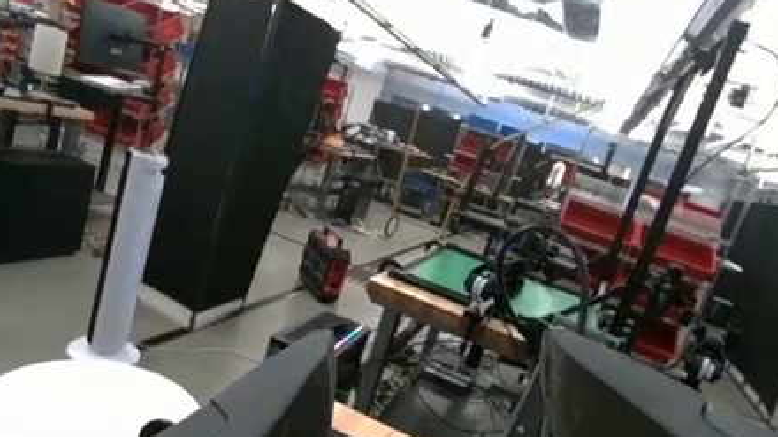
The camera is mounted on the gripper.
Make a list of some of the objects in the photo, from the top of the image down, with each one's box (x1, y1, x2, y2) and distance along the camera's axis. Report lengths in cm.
white column: [343, 65, 387, 124], 613.1 cm
black partition panel: [371, 101, 461, 163], 587.5 cm
white column: [67, 149, 168, 364], 247.8 cm
red storage bin: [642, 225, 720, 281], 342.1 cm
wooden workbench: [366, 272, 525, 359], 184.3 cm

